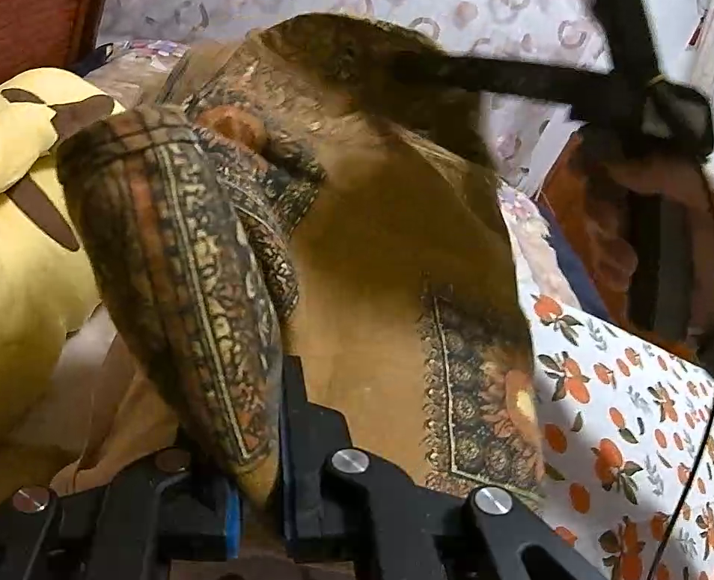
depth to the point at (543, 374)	267 mm
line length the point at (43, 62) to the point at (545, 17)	1987 mm
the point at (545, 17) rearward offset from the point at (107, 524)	1656 mm
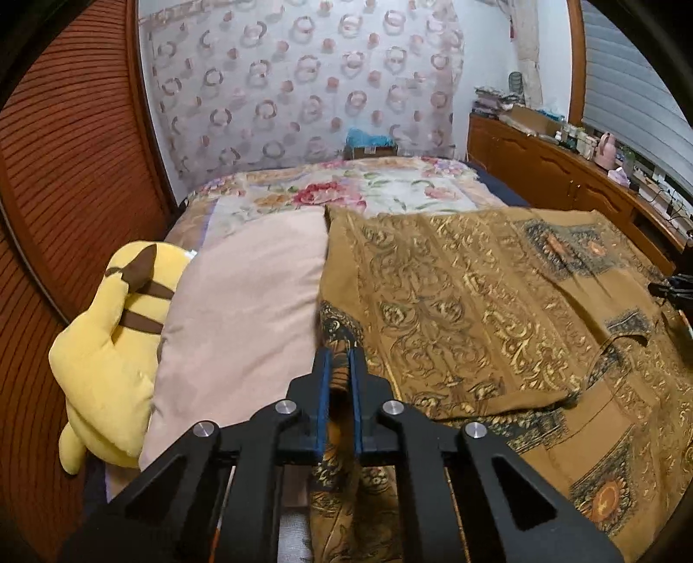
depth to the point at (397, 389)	144 mm
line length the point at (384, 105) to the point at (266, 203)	1326 mm
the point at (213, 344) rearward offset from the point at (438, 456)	96 mm
